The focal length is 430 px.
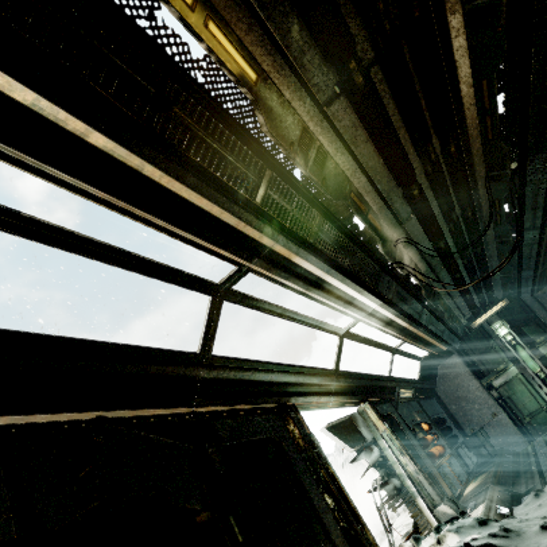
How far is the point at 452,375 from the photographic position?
16134 millimetres

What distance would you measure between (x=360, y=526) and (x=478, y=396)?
12553 millimetres

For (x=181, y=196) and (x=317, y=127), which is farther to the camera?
(x=317, y=127)

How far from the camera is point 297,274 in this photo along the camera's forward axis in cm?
512

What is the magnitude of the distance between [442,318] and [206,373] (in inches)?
393

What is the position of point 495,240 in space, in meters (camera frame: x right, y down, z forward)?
(5.44, -0.81, 9.98)

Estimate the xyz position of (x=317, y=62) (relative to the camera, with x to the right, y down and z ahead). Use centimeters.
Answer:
(43, -199, 407)

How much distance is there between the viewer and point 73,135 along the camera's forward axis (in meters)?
2.62

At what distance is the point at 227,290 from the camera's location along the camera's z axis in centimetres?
466

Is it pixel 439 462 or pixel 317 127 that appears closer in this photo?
pixel 317 127

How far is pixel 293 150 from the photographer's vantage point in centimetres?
416

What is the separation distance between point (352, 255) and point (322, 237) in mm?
968

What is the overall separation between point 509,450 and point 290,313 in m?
13.1

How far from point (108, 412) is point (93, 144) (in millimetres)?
2063

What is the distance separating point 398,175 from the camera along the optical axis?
18.2 feet

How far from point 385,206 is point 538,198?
3679 millimetres

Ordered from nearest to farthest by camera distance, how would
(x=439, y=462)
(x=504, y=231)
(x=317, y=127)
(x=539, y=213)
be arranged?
(x=317, y=127) → (x=539, y=213) → (x=504, y=231) → (x=439, y=462)

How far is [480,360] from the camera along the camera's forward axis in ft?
51.7

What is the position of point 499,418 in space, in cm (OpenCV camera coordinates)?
(836, 536, 1495)

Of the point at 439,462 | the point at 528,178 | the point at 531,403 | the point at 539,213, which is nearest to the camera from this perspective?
the point at 528,178

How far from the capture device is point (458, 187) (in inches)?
275

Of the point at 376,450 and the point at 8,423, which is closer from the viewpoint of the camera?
the point at 8,423

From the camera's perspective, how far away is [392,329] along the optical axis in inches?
356
